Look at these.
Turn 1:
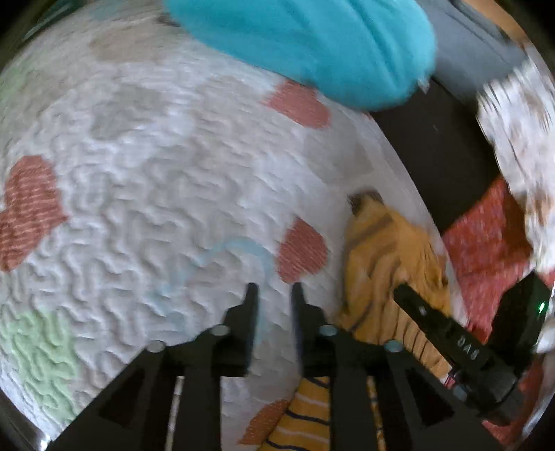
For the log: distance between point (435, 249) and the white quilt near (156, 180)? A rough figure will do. 50 centimetres
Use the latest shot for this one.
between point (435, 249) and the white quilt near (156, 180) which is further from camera Point (435, 249)
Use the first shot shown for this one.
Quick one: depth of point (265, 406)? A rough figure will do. 14 centimetres
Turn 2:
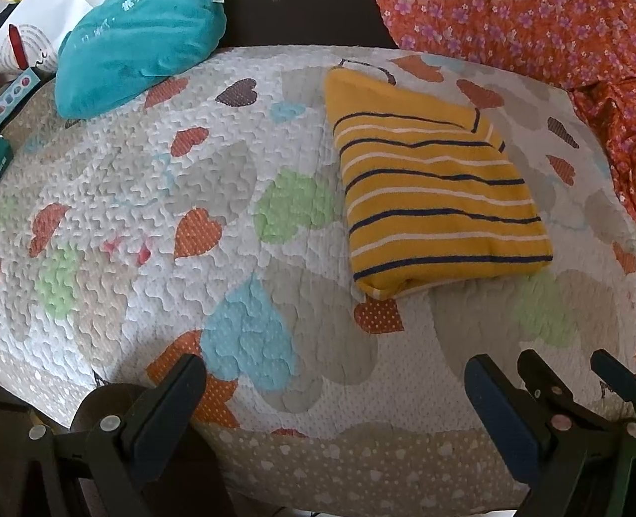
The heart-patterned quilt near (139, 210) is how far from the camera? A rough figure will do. 32 centimetres
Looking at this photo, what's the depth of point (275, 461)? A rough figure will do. 21 centimetres
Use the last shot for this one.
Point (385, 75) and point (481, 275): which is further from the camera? Point (385, 75)
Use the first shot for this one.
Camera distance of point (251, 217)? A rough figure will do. 18 centimetres
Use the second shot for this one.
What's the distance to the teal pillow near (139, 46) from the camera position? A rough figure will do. 37 centimetres
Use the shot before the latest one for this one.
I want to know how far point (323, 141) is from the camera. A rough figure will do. 24 centimetres
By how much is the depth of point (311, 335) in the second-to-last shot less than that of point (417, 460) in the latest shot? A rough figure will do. 12 centimetres
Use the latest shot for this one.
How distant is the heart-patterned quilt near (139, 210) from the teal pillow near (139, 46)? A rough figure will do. 33 centimetres
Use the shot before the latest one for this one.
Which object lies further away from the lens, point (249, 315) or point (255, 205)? Point (255, 205)
